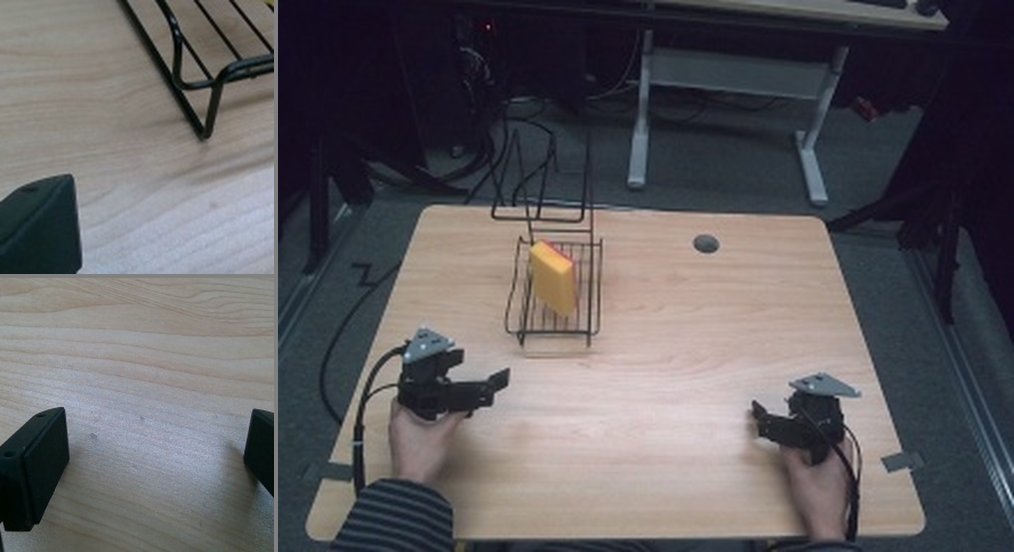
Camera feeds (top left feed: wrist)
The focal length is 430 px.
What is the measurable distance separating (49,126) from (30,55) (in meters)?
0.05

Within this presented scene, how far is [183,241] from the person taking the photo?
16.1 cm

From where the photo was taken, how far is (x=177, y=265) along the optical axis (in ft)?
0.51

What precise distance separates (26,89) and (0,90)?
0.035 ft

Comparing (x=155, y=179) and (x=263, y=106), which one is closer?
(x=155, y=179)

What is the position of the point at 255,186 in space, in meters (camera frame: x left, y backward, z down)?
(-0.052, -0.178, 0.022)

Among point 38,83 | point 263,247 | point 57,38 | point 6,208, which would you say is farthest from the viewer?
point 57,38

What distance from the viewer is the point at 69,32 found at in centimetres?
23.5

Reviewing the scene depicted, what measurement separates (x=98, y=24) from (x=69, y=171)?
0.10m

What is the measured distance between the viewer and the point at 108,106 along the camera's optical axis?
0.20 metres

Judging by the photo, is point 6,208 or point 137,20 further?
point 137,20

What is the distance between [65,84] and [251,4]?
13.5 cm

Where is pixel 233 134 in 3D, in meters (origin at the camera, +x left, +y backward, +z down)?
(-0.046, -0.196, -0.001)

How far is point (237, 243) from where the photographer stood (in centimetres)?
16.1

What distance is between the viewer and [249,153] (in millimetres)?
190

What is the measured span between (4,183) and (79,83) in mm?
62

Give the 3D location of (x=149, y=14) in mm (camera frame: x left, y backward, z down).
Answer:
(-9, -251, -70)

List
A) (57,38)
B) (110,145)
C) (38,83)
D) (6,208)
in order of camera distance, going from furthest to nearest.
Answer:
(57,38) > (38,83) > (110,145) > (6,208)

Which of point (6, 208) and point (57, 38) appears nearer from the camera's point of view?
point (6, 208)

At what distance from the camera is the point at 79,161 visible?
0.597ft

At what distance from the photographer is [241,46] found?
0.794 feet

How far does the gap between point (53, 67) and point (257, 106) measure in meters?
0.10

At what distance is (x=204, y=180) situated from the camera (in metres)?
0.18
